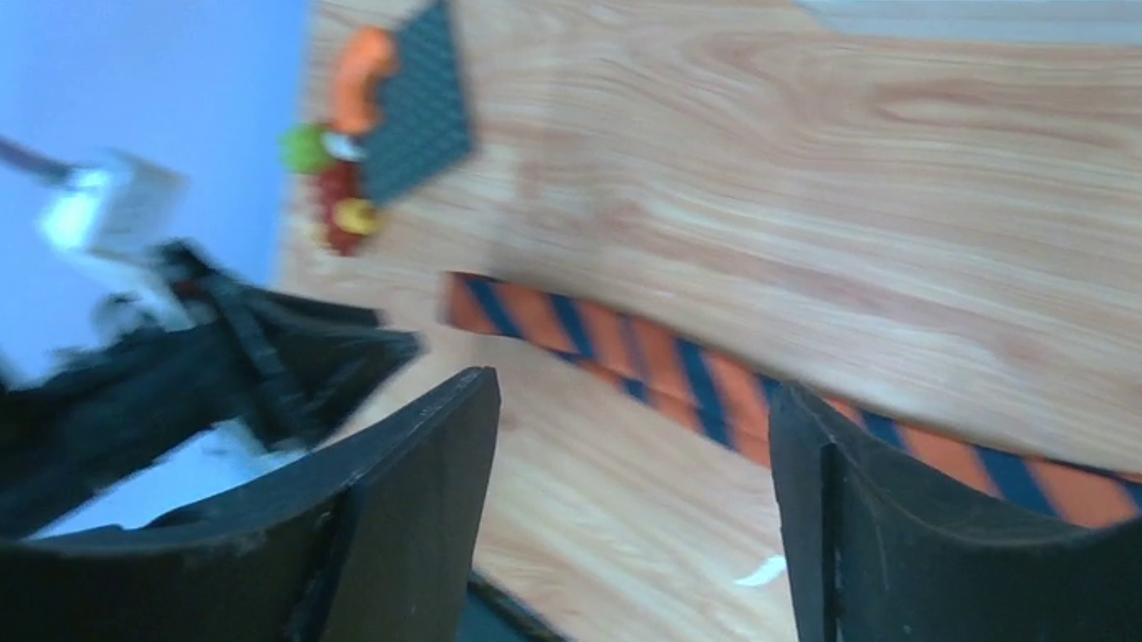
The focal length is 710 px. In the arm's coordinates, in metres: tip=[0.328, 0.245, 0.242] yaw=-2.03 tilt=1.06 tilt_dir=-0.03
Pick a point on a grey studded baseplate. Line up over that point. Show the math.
Grey studded baseplate: at (420, 142)
Where the gripper would land: (932, 351)
Gap right in the image ≈ -0.368 m
Gap up in the image ≈ 0.153 m
Image right, in the arm's axes = (cos(yaw), sin(yaw)) = (cos(-2.03), sin(-2.03)) = (-0.443, -0.896)
Image up, in the arm's axes = (-sin(yaw), cos(yaw)) = (0.896, -0.443)
Move = gap right × image right + gap up × image up = -0.368 × (-0.443, -0.896) + 0.153 × (0.896, -0.443) = (0.300, 0.262) m
Target = tip + move = (0.328, 0.245) + (0.300, 0.262) = (0.628, 0.507) m
Length of the move = √(0.300² + 0.262²) = 0.398 m
Lined up already (within 0.02 m)? 0.398 ≥ 0.02, so no
